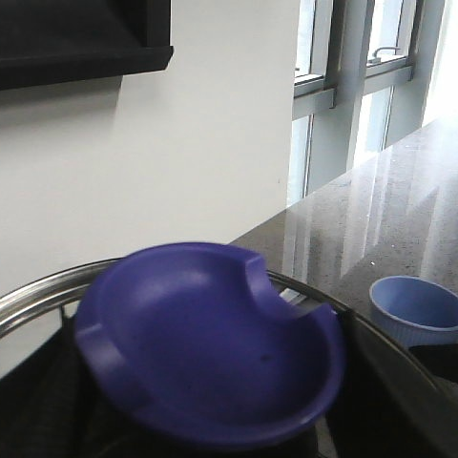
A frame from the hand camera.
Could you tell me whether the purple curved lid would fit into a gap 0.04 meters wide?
No

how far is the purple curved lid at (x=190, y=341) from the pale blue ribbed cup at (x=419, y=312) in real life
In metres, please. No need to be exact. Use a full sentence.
The pale blue ribbed cup at (x=419, y=312) and the purple curved lid at (x=190, y=341) sit about 0.44 meters from each other.

